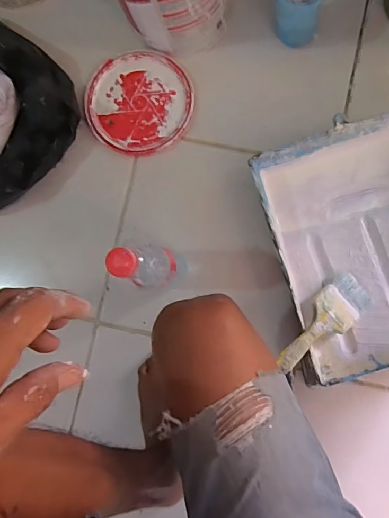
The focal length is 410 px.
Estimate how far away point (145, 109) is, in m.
0.667
